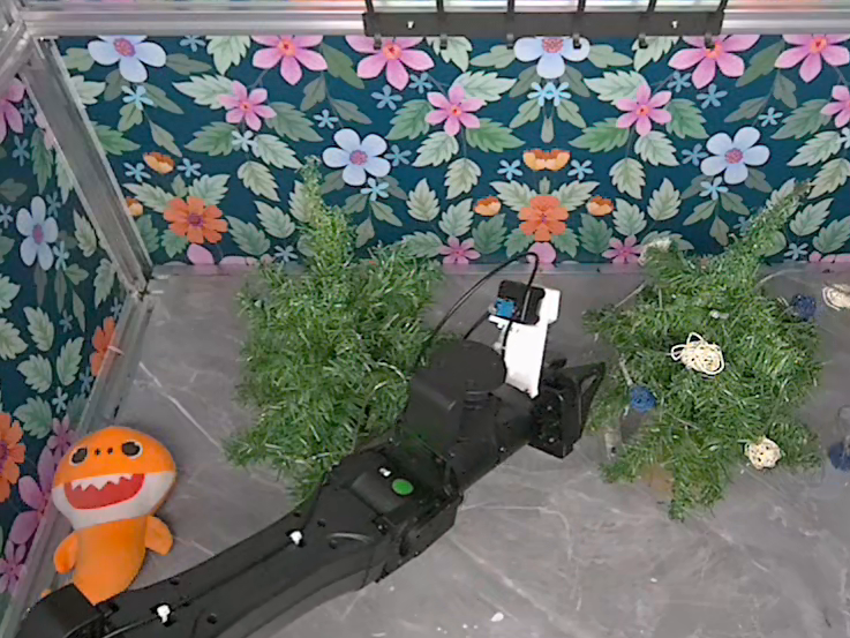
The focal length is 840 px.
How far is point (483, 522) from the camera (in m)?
0.979
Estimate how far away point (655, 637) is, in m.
0.894
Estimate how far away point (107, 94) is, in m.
1.041
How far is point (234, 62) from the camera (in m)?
1.008
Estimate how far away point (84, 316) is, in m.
1.141
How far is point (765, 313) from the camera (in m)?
0.739
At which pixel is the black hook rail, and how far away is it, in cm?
(511, 24), 92.9 cm
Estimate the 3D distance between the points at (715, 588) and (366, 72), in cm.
72.7
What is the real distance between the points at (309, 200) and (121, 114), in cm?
25.4
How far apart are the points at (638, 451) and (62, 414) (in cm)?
73.4
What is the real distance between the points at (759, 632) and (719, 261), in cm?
42.2
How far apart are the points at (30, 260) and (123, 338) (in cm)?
21.8
